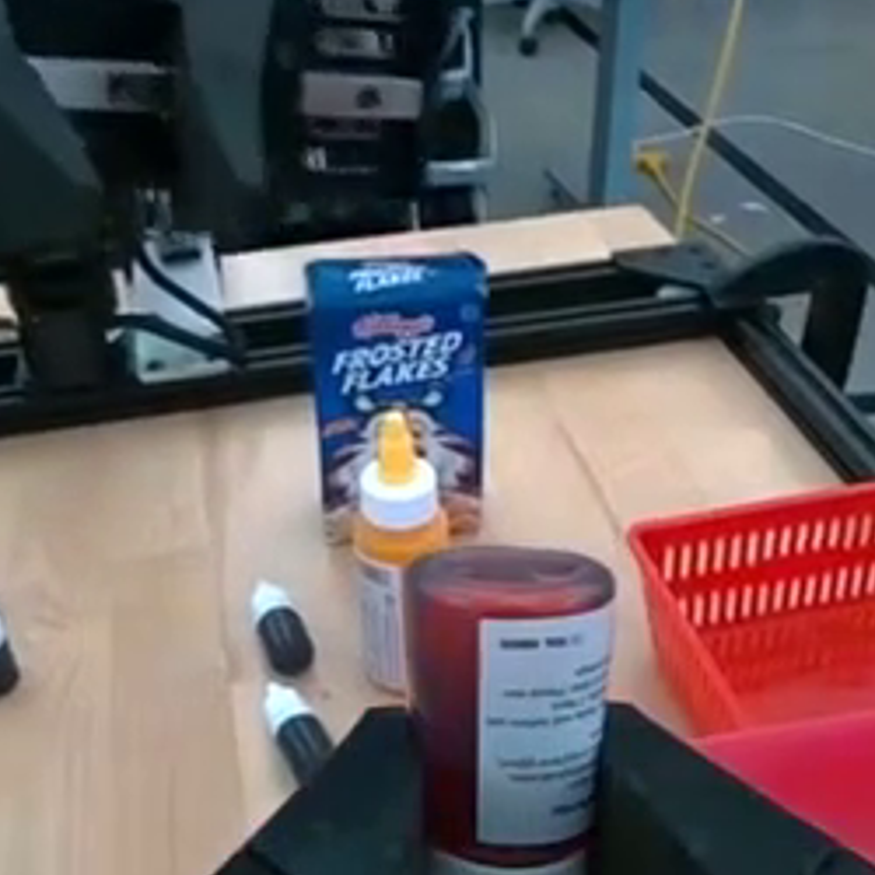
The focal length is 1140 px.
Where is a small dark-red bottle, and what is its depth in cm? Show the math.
Pixel: (505, 607)
Opposite edges: (411, 707), (603, 707)
Span in pixels = 603 − 411 = 192 px
Physical span ≈ 1.6 cm
Depth = focal length × physical span ÷ span in pixels = 1140 × 1.6 ÷ 192 = 9.5 cm
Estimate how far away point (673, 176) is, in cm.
292.7
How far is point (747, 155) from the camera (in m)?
3.034
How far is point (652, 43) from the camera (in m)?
3.700
